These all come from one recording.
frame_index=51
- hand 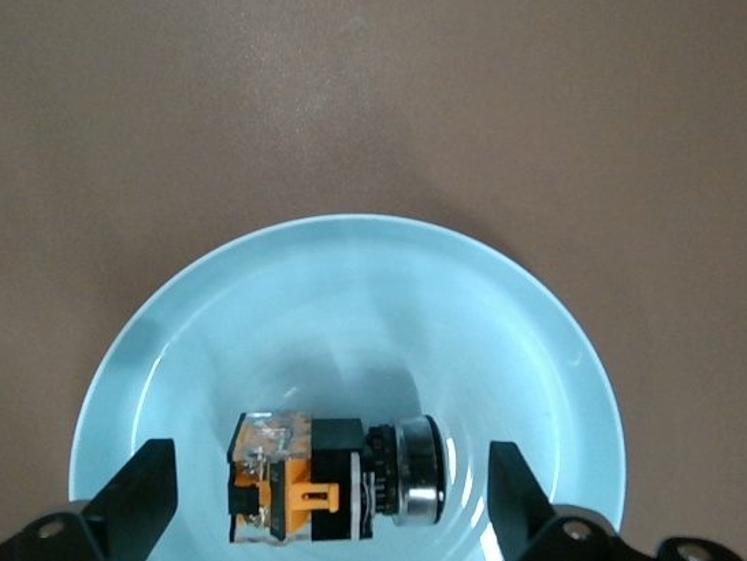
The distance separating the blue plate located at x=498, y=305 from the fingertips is 80 mm.
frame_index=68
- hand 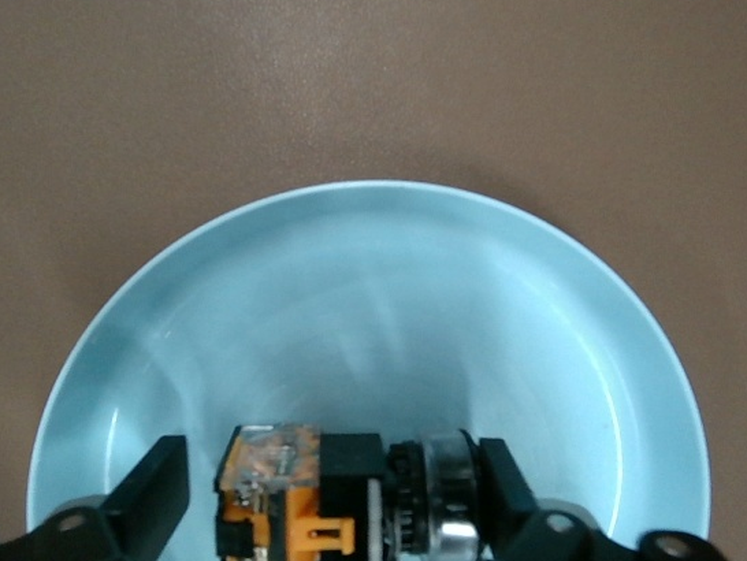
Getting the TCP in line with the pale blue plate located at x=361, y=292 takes 9 mm to the right and 56 mm up.
